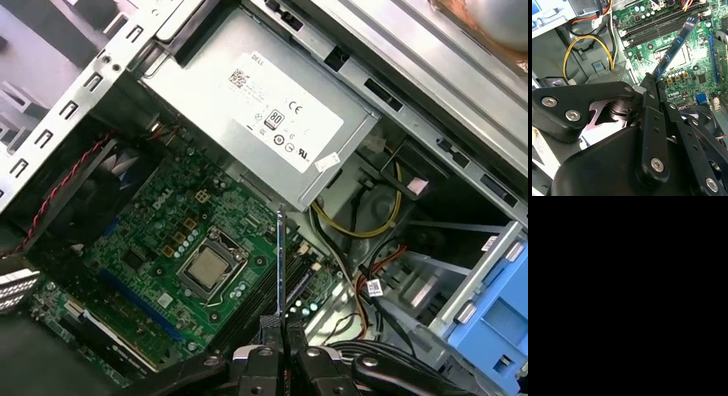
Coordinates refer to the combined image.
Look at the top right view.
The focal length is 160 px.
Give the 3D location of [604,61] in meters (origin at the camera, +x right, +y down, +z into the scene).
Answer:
(-0.054, -0.079, 0.351)

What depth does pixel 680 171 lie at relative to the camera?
7.3cm

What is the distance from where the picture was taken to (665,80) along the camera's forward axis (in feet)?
1.158

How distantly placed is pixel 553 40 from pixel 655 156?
30.4 centimetres

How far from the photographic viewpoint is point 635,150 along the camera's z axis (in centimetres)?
7.4

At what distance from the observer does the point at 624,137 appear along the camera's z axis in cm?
7.8

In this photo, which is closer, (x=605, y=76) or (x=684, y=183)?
(x=684, y=183)

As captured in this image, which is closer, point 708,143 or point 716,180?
point 716,180

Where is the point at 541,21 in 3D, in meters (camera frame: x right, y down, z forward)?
(-0.091, -0.079, 0.171)

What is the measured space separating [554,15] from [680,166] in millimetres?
178

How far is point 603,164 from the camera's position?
0.062 meters

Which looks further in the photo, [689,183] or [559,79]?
[559,79]

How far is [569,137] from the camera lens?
72 millimetres

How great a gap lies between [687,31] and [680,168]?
114 millimetres

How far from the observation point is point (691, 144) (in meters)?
0.083

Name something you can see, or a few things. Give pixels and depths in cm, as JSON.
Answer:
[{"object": "silver CPU socket", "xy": [686, 51], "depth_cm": 30.9}, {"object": "green motherboard", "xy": [702, 65], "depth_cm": 32.7}, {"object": "thin blue circuit-board RAM stick", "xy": [674, 46], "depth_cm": 14.8}]

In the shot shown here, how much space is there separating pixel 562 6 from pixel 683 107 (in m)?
0.317

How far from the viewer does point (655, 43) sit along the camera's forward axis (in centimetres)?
31.3
